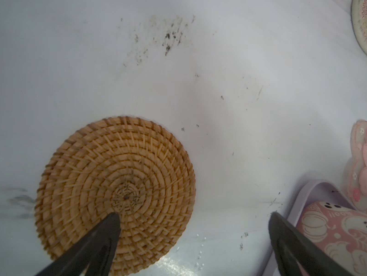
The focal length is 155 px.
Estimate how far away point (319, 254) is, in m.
0.063
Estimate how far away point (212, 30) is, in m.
0.150
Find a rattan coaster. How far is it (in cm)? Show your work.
Pixel: (115, 189)
Endpoints: (42, 173), (191, 215)
Span in the image = sqrt((191 - 42)^2 + (215 - 173)^2) = 155 px
Real span: about 10.8 cm
Depth = focal length * real span / span in the image = 155 * 10.8 / 155 = 10.8 cm
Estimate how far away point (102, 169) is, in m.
0.110
